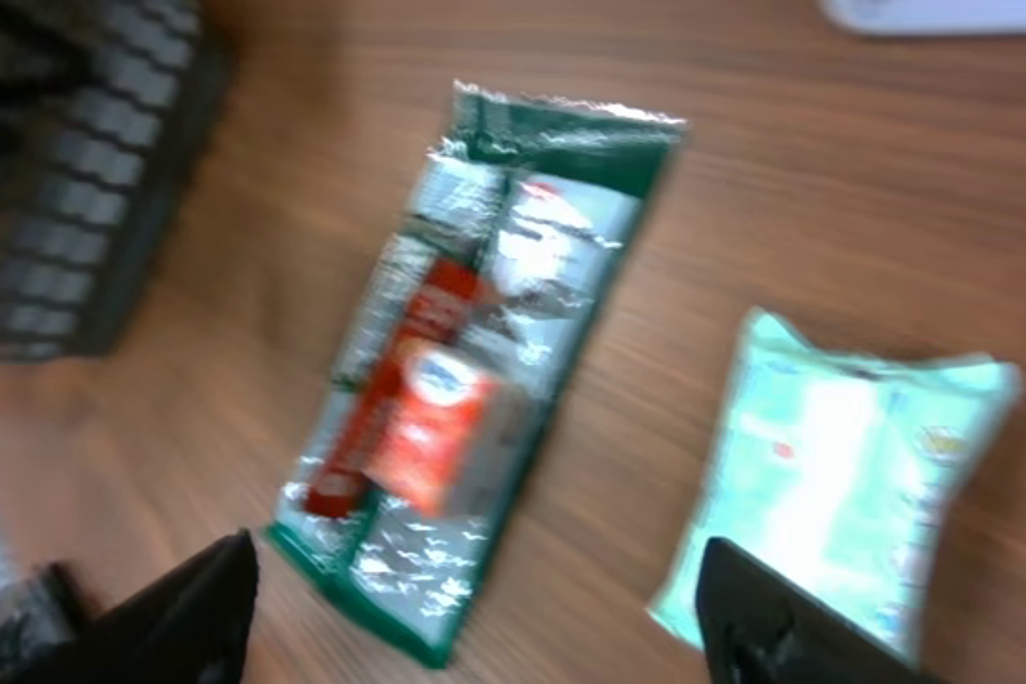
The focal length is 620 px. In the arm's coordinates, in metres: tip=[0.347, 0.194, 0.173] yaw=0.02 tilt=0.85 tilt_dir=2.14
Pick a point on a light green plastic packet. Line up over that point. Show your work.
Light green plastic packet: pixel (855, 434)
Going straight down, the gripper lands at: (713, 533)
Error right in the image: about 0.055 m
Error up in the image: about 0.033 m
Image right, in the arm's axes = (cos(yaw), sin(yaw)) = (cos(0.02), sin(0.02)) = (1.000, 0.020)
Image up, in the arm's axes = (-sin(yaw), cos(yaw)) = (-0.020, 1.000)
Move = error right * image right + error up * image up = 0.055 * (1.000, 0.020) + 0.033 * (-0.020, 1.000) = (0.054, 0.034) m
Target = tip + move = (0.347, 0.194) + (0.054, 0.034) = (0.401, 0.228) m
Distance to move = sqrt(0.054^2 + 0.034^2) = 0.064 m
Lined up to begin with (within 0.02 m)? 0.064 >= 0.02, so no
